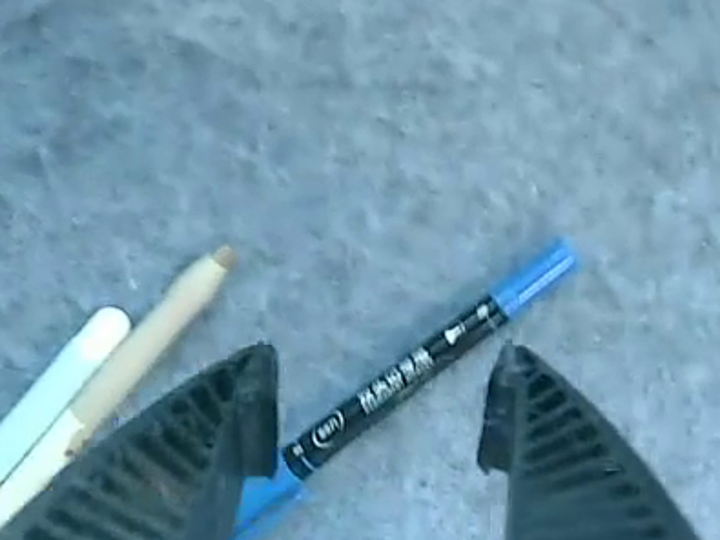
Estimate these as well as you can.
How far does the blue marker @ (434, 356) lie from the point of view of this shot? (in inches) 9 in
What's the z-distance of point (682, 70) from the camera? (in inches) 9 in
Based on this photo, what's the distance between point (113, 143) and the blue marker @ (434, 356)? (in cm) 11 cm
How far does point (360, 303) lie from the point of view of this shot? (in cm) 24 cm
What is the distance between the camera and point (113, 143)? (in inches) 9 in
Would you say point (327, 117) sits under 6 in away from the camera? Nope
